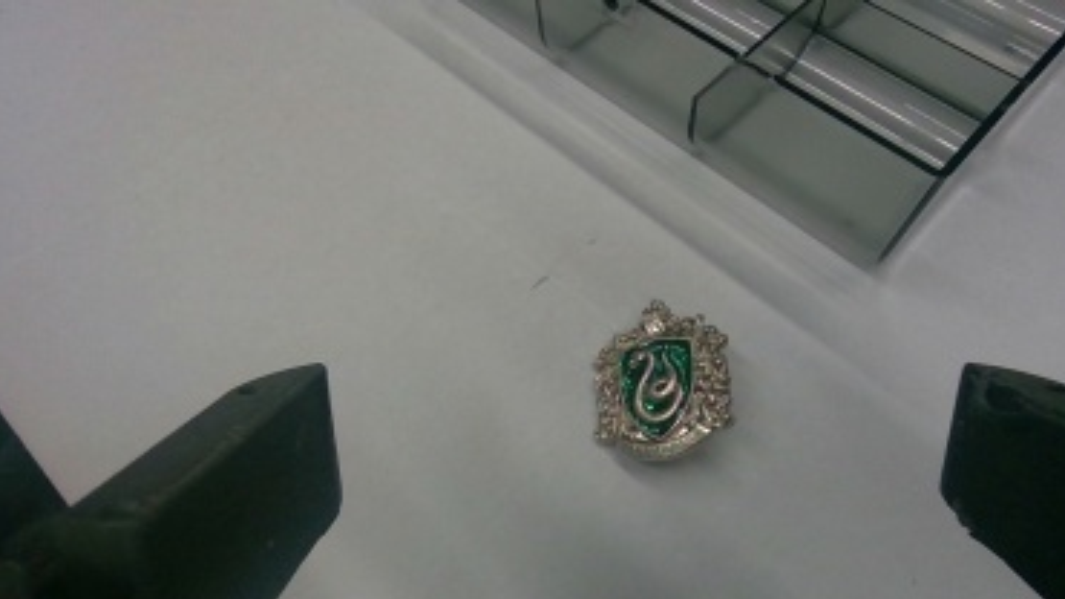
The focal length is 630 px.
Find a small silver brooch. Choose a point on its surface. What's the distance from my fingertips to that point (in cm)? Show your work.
Where the fingertips would meet: at (632, 381), depth ≈ 11.2 cm
Small silver brooch: at (663, 367), depth ≈ 14.8 cm
Ahead = object depth − fingertip depth = 14.8 − 11.2 = 3.6 cm
Right of the fingertips ≈ 1.0 cm
Down from the fingertips ≈ -0.1 cm
Straight-line distance = √(ahead² + right² + down²) = √(3.6² + 1.0² + (-0.1)²) = 3.7 cm
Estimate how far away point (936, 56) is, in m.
0.186
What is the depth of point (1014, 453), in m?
0.078
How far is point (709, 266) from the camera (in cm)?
17.1
